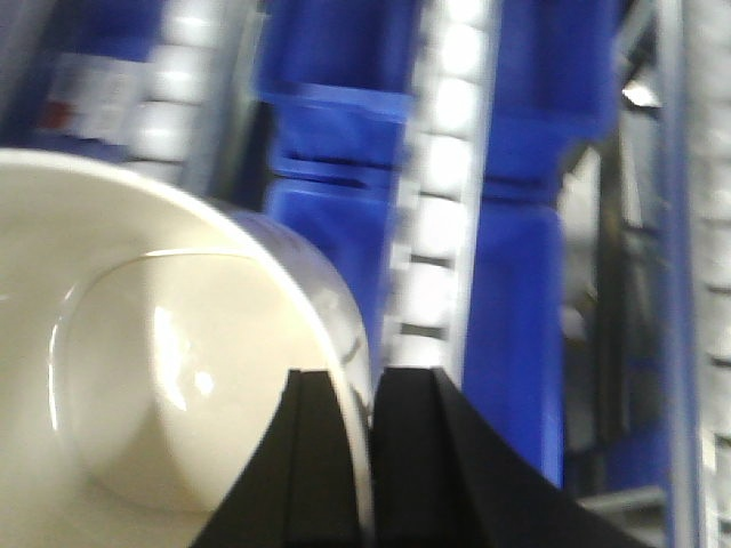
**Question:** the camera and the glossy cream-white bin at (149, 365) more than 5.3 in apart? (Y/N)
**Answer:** Y

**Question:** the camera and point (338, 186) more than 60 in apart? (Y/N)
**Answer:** N

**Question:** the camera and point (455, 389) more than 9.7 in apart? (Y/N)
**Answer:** N

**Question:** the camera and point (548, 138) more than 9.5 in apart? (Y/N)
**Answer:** Y

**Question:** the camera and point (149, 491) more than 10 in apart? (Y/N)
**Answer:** N

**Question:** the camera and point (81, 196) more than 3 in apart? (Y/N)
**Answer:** Y

